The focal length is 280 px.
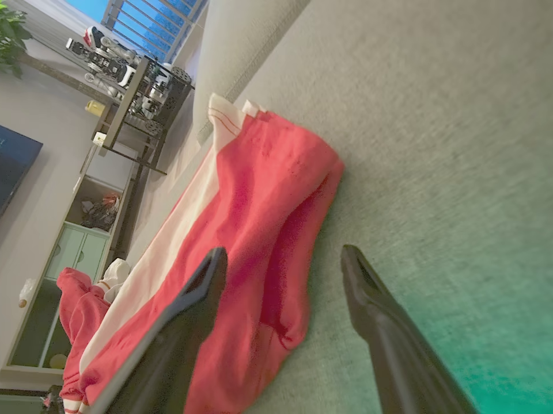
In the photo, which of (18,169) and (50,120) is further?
(50,120)

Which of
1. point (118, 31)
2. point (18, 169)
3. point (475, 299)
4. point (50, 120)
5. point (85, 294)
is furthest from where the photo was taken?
point (118, 31)

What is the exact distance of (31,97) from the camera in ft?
8.419

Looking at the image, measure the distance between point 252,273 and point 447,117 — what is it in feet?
0.334

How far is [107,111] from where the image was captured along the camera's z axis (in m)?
2.640

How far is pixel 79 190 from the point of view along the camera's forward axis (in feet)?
7.701

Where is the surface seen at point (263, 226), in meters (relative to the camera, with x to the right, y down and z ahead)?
(-0.005, 0.009, 0.123)

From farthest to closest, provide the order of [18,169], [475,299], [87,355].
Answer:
1. [18,169]
2. [87,355]
3. [475,299]

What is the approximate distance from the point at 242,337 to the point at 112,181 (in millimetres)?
2634

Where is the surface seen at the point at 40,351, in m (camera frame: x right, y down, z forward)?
(-1.450, 0.893, 1.712)

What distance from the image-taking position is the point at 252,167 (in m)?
0.169

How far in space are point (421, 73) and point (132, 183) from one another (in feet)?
8.841

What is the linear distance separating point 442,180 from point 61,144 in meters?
3.221

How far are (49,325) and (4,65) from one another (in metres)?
2.321

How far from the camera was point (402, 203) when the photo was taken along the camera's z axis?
111 millimetres

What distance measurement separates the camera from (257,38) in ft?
1.639

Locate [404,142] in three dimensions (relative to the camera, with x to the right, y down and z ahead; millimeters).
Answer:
(54, -27, 120)

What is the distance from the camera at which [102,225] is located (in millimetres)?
2291

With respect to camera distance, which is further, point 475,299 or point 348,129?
point 348,129

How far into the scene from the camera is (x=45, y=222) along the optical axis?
216.9cm

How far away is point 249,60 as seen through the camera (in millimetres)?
514

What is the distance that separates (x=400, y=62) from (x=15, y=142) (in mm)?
3030

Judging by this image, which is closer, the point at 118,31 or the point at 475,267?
the point at 475,267
